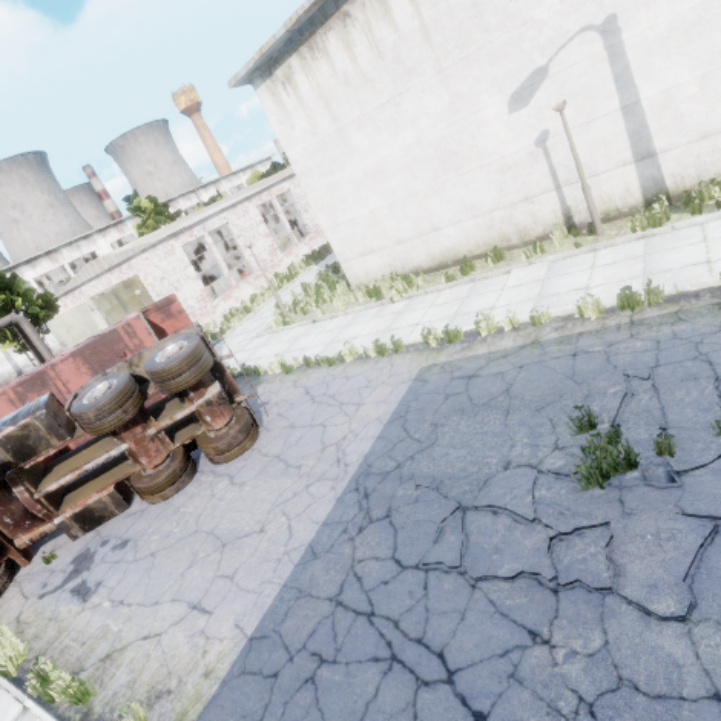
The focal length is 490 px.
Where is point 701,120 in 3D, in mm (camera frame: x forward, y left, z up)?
(11059, -7465, 5326)

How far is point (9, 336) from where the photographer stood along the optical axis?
30.4 metres

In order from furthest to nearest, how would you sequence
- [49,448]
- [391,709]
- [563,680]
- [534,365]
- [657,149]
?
[657,149], [49,448], [534,365], [391,709], [563,680]

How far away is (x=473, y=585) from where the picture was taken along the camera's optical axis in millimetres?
5518

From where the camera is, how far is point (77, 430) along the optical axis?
9.93m

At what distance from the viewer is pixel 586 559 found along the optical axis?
520cm

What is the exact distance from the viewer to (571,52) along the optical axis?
11.3 meters

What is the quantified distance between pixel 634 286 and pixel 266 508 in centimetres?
789

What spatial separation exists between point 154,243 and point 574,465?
2201cm

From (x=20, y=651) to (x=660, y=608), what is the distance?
29.0 ft

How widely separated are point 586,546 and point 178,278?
884 inches

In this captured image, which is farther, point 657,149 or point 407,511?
point 657,149

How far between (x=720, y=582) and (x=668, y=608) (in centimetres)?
51

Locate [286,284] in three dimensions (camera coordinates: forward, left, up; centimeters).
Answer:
(2600, 409, 416)

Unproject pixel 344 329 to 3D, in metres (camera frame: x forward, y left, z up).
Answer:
(15.00, 0.55, 1.01)

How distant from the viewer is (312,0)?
1234cm

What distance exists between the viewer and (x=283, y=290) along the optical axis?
24.7 metres

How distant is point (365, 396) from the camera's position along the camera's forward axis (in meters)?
10.4

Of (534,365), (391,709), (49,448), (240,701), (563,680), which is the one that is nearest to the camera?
(563,680)

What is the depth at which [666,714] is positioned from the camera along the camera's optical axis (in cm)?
394

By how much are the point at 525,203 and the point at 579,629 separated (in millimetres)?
11449

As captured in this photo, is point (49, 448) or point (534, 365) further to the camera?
point (49, 448)

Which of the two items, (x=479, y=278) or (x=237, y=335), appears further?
(x=237, y=335)
